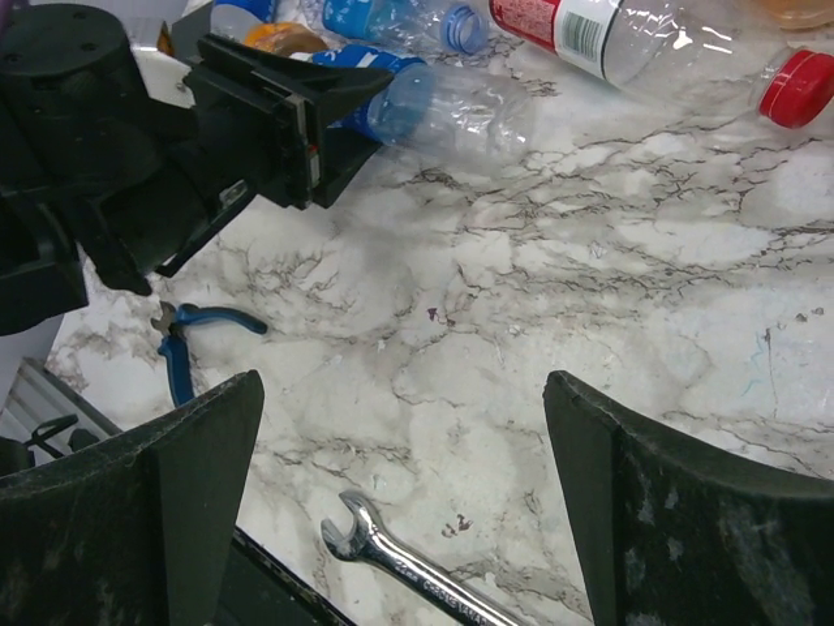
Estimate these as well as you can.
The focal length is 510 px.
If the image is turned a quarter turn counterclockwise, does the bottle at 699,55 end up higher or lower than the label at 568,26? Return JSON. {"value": "higher"}
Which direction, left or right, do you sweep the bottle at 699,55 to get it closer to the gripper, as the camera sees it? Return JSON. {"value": "left"}
